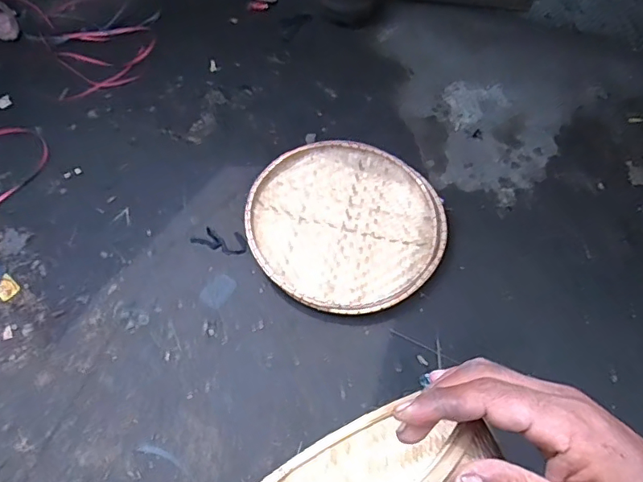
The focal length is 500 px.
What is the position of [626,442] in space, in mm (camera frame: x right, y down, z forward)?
(148, 98, 236)

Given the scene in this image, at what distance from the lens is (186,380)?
4.398ft

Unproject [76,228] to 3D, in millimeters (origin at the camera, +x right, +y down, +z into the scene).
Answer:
(-759, -39, 1579)

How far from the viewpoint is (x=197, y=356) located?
4.497ft

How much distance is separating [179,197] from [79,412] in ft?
2.23

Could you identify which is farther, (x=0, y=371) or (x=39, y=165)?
(x=39, y=165)

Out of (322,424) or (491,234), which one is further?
(491,234)

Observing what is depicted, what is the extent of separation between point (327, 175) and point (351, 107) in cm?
29.5

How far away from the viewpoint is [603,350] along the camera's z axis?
1340 millimetres

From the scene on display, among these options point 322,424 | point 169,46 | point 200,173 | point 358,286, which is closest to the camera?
point 322,424

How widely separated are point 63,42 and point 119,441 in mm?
1443

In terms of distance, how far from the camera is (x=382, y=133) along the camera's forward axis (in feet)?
5.44

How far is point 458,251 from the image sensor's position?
4.815 feet

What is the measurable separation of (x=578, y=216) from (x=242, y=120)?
1126 mm

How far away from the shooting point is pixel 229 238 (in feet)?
5.01

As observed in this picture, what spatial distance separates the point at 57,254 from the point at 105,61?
75.4 centimetres

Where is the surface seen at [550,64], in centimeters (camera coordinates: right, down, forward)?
(77.7, -59.7, 171.0)

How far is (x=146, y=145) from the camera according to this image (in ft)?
5.59

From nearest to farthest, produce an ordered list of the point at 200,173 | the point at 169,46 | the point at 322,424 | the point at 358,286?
the point at 322,424, the point at 358,286, the point at 200,173, the point at 169,46

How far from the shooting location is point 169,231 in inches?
60.99

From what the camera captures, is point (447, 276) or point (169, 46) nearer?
point (447, 276)

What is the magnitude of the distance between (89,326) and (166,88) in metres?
0.87

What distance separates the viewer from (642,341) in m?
1.34
